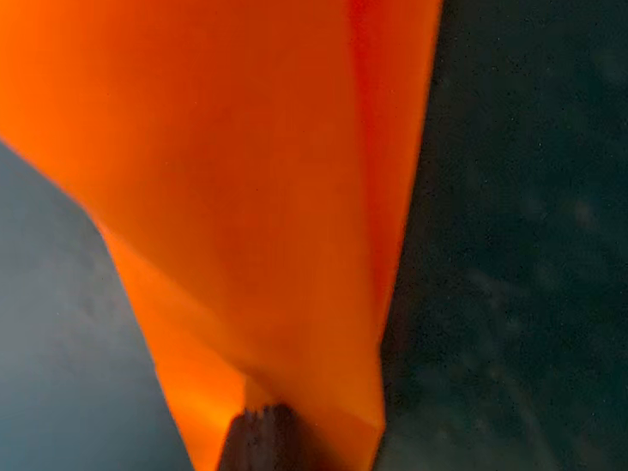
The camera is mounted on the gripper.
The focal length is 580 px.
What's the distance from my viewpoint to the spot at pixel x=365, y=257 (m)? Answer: approx. 0.074 m
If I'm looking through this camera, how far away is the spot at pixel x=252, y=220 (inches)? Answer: approx. 3.1 in
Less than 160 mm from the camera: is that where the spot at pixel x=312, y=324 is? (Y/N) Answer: Y
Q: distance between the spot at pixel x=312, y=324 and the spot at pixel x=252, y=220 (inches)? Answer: approx. 0.6 in
